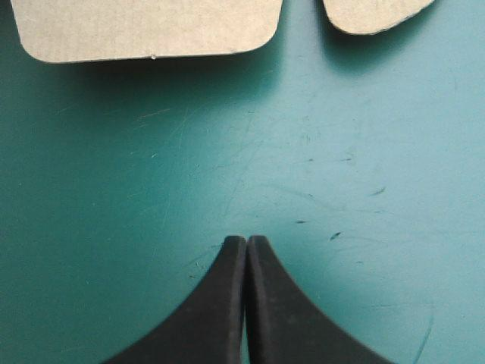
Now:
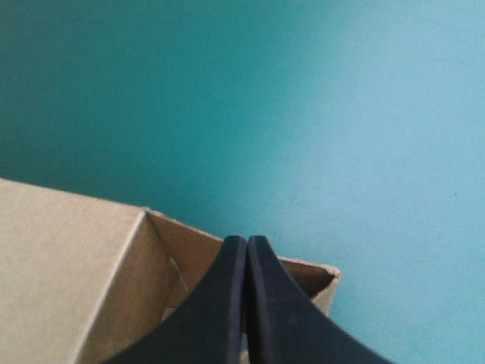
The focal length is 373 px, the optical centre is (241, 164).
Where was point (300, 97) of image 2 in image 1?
out of view
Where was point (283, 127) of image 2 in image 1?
out of view
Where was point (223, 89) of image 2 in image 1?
out of view
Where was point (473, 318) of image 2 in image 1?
out of view
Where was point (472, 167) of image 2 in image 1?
out of view
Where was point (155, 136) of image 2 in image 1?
out of view
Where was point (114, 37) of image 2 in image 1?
out of view
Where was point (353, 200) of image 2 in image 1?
out of view
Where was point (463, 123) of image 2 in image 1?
out of view
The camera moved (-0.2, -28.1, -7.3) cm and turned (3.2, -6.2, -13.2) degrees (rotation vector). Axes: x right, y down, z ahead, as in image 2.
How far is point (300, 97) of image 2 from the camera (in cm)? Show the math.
Same point in image 1: out of view, so can't triangulate
Estimated depth ≈ 38.5 cm
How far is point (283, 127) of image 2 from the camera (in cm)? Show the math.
Same point in image 1: out of view, so can't triangulate
Estimated depth ≈ 37.9 cm
